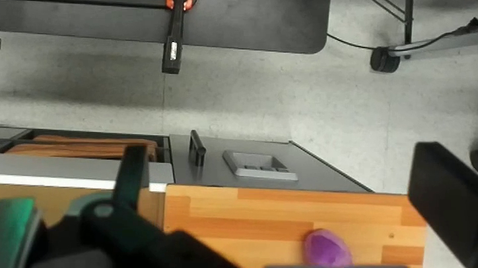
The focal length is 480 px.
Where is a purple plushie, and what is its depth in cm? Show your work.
Position in the image: (326, 249)
Endpoints: (304, 248), (348, 248)
Size in the image = 348 - 304 = 44 px
Actual size ≈ 6.2 cm
Distance = focal length · actual size / size in the image = 480 · 6.2 / 44 = 67.6 cm
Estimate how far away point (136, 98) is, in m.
1.259
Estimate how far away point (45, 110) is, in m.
1.245
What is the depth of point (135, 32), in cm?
55.3
